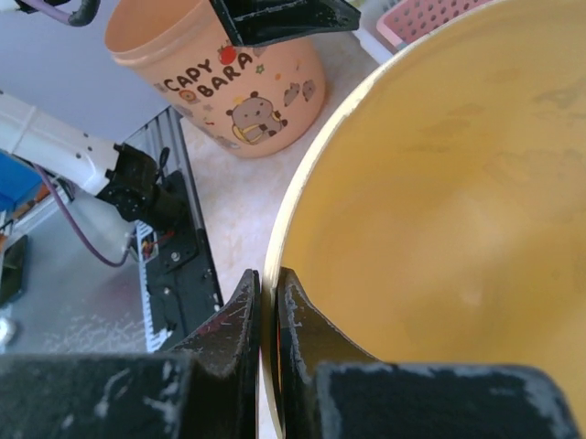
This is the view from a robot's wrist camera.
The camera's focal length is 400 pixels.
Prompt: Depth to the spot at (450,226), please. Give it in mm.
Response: 195 mm.

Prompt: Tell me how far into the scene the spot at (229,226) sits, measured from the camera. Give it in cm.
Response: 59.4 cm.

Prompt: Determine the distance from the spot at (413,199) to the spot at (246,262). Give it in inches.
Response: 15.0 in.

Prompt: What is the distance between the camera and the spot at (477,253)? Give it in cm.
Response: 19.7 cm.

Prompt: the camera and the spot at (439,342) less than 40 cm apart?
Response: Yes.

